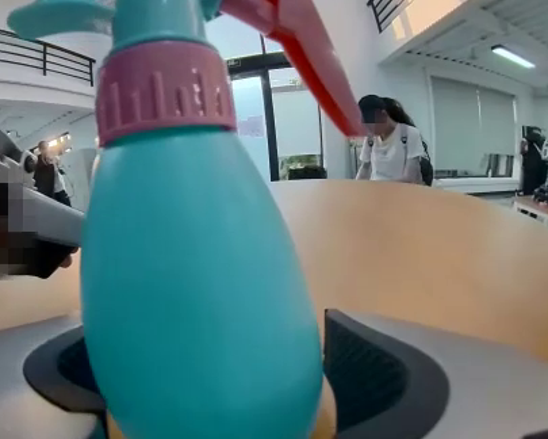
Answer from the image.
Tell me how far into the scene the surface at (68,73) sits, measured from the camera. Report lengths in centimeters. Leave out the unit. 207.0
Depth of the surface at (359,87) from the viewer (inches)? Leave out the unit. 124.2
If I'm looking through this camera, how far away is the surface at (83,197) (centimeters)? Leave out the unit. 315.0
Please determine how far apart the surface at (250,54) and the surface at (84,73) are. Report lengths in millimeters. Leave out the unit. 3446
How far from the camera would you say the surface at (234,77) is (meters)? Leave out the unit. 3.215
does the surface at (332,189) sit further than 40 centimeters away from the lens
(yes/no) Yes
